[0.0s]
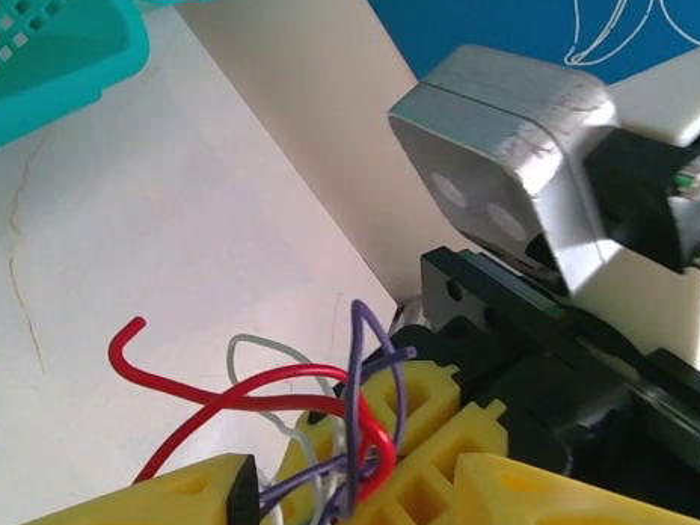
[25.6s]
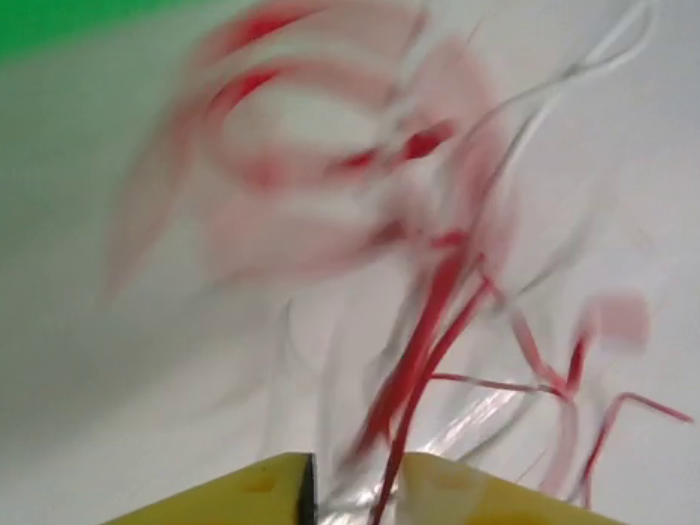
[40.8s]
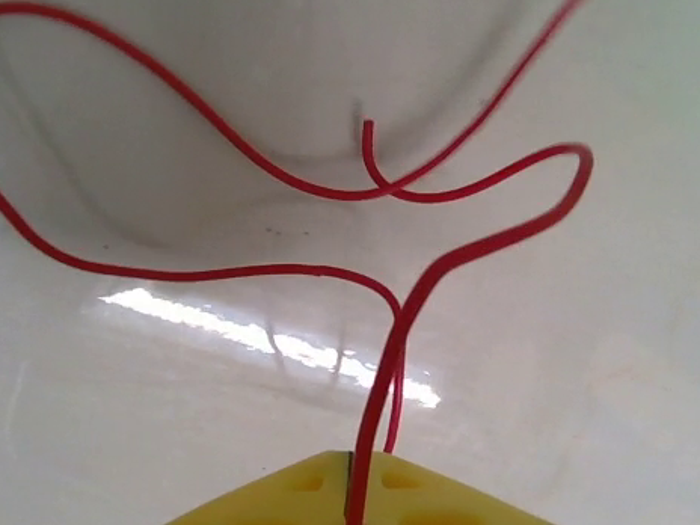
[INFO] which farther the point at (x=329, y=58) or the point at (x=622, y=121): the point at (x=622, y=121)
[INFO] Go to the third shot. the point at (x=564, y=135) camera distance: 12.4 centimeters
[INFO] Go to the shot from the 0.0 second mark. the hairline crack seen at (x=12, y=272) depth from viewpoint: 31.8 centimeters
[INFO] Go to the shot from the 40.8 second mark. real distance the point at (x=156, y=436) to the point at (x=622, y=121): 12.1 centimeters
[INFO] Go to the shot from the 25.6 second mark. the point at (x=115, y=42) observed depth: 17.7 centimeters
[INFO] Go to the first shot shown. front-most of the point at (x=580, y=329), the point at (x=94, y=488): the point at (x=580, y=329)
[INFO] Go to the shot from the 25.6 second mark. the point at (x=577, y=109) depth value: 23.9 centimeters
